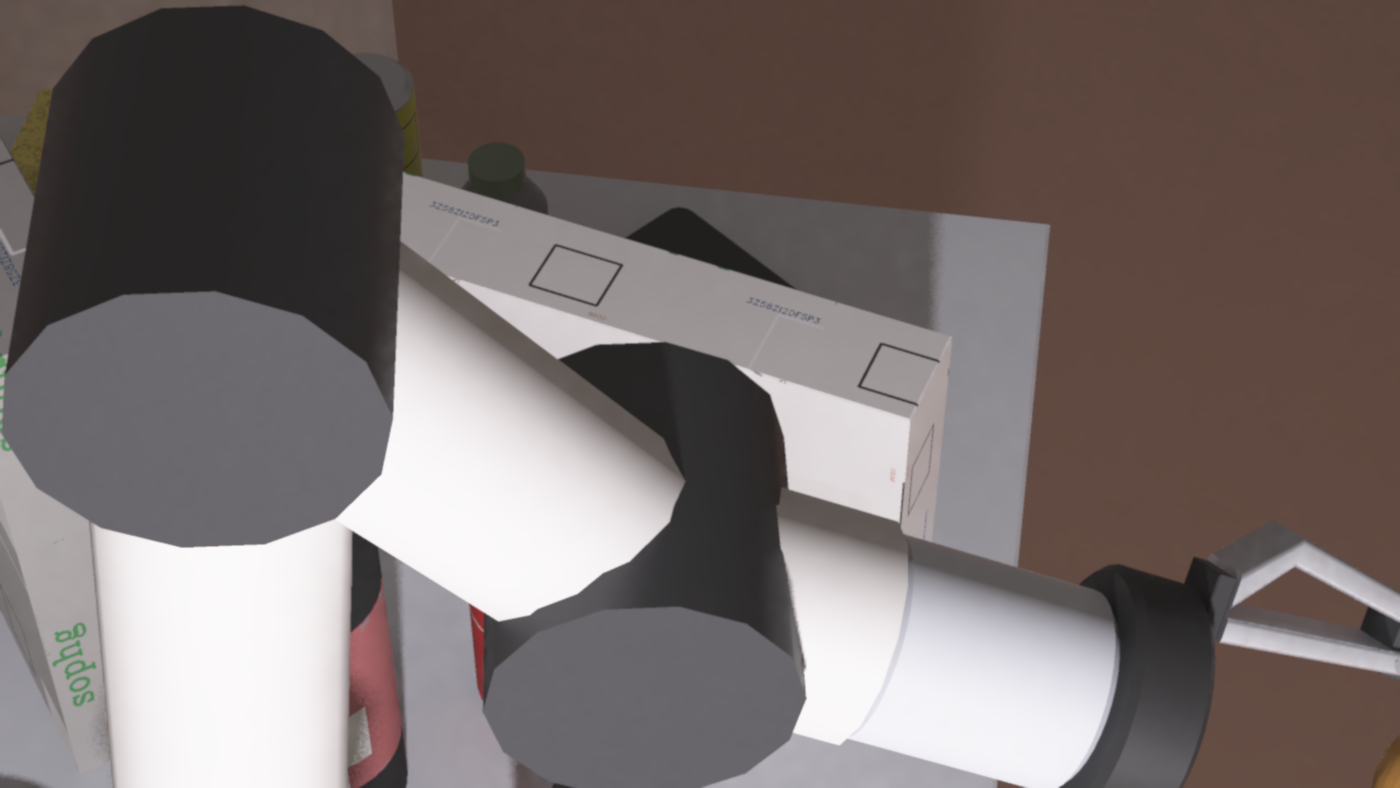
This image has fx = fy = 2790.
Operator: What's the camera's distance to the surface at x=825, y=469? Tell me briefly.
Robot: Close to 1.27 m.
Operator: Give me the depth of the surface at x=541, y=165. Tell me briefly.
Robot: Depth: 2.76 m.
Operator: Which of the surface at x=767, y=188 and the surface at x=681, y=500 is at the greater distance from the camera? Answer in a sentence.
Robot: That would be the surface at x=767, y=188.
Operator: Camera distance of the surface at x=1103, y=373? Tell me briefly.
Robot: 2.57 m or so.
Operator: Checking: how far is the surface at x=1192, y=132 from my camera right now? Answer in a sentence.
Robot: The camera is 2.80 m from the surface at x=1192, y=132.
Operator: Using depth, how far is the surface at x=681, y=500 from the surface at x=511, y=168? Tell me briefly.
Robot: Somewhere around 0.71 m.
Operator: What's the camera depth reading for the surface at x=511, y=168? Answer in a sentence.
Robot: I'd say 1.46 m.
